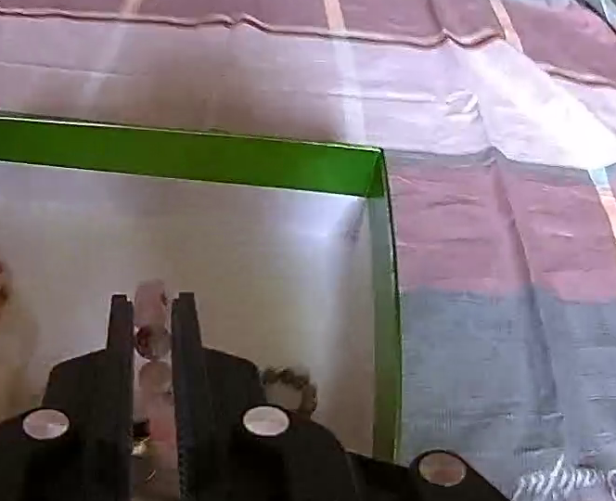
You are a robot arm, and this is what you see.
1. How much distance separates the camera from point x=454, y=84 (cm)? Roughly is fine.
That's 46 cm.
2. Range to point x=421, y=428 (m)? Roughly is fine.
Close to 0.27 m.
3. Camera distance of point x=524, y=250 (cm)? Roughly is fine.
35 cm, roughly.
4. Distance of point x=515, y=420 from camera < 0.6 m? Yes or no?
Yes
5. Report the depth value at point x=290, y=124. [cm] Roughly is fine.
That's 41 cm.
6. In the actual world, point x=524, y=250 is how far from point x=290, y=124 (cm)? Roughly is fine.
Straight line: 19 cm.
